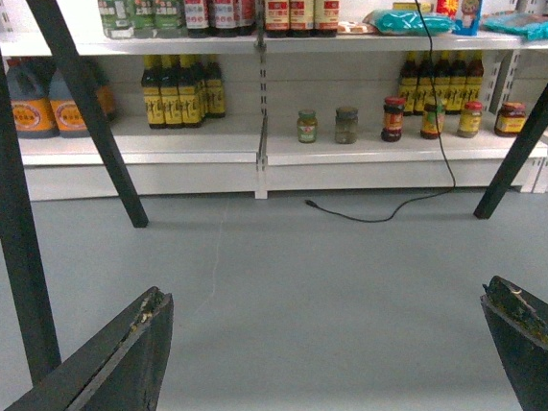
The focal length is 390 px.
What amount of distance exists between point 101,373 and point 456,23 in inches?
52.29

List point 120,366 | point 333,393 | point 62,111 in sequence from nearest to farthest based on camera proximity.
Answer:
point 120,366 → point 333,393 → point 62,111

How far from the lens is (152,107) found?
1.33 meters

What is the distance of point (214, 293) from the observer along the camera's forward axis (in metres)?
0.92

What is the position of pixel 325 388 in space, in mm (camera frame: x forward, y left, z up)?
(701, -94, -334)

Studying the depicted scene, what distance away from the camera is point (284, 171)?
1.23 meters

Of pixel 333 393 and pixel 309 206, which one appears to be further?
pixel 309 206

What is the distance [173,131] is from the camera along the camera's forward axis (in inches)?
53.59

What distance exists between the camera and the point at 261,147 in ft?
4.13

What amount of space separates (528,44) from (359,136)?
0.53 metres

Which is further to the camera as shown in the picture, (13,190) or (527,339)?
(13,190)

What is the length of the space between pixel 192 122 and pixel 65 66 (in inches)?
23.44

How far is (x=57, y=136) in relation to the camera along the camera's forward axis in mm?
1337

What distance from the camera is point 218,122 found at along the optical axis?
4.722 ft

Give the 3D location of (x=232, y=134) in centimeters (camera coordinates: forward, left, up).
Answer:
(132.6, 13.9, 23.9)

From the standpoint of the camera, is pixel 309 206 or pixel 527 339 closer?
pixel 527 339

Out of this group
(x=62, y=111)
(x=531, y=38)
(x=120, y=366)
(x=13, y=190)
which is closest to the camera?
(x=120, y=366)

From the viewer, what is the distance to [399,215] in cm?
118.7

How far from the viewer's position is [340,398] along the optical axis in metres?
0.68

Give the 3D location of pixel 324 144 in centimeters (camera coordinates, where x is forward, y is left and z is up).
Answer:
(124.8, -16.3, 19.6)

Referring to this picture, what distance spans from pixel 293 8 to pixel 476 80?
2.444ft

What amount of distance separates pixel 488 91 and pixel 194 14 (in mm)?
1123

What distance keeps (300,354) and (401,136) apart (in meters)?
0.82
